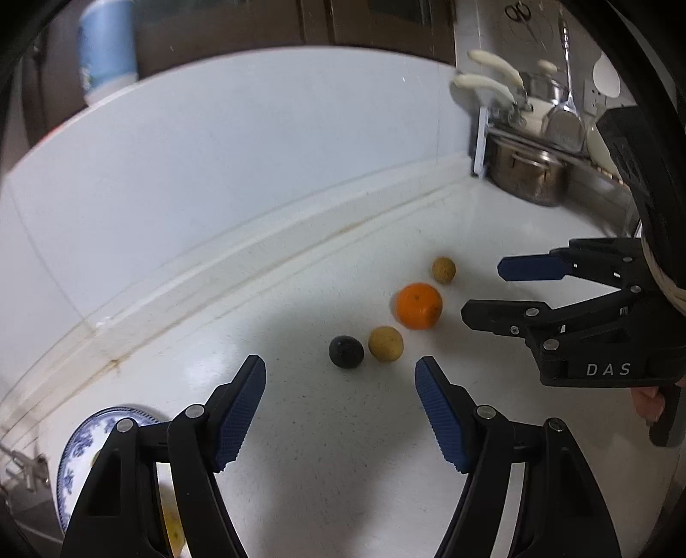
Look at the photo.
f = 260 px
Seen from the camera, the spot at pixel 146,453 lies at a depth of 0.056 m.
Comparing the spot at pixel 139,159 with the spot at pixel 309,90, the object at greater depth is the spot at pixel 309,90.
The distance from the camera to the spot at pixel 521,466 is 0.127 m.
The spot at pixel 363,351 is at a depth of 0.206 m.
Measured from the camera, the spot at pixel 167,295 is 0.238 m away.
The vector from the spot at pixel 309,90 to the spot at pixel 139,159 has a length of 0.190 m.
